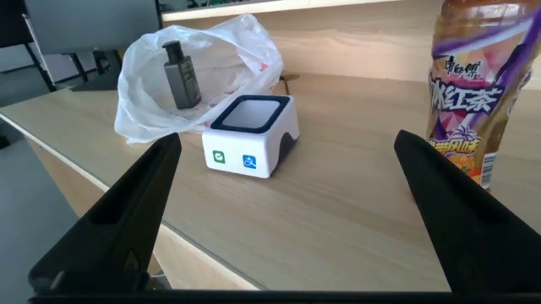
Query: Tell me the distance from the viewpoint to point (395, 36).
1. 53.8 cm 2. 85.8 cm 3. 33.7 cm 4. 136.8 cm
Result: 1
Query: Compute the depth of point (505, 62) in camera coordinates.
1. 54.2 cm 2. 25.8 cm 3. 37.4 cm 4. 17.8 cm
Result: 4
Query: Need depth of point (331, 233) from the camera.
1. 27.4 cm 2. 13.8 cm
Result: 1
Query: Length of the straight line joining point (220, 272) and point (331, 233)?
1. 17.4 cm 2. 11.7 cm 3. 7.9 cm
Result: 2
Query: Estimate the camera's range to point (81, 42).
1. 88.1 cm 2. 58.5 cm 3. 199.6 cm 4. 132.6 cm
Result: 1
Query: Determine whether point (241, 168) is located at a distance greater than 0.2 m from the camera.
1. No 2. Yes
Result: 2
